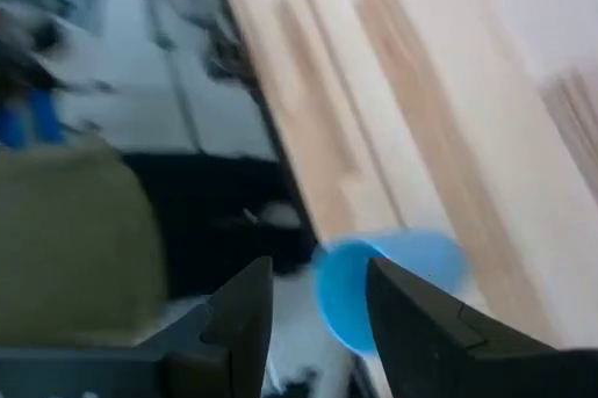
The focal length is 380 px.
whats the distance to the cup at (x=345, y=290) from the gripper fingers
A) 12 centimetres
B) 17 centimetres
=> B)
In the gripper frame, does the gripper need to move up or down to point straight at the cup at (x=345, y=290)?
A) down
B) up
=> A)
